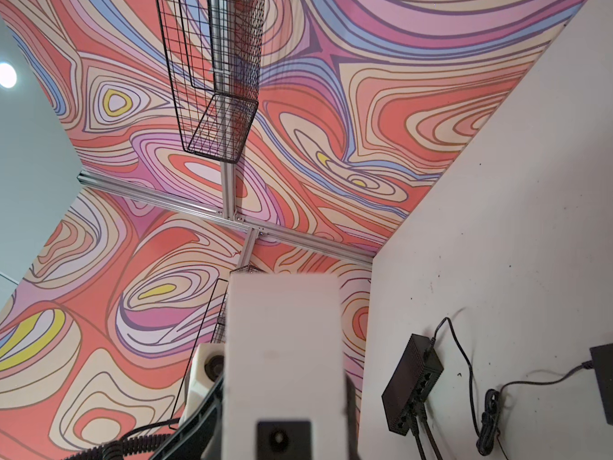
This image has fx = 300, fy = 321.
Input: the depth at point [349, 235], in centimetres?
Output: 91.3 cm
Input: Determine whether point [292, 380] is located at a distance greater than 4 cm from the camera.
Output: yes
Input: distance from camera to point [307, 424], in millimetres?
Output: 65 mm
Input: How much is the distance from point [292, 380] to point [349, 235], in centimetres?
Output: 85.6 cm
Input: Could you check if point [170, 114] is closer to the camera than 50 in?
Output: yes
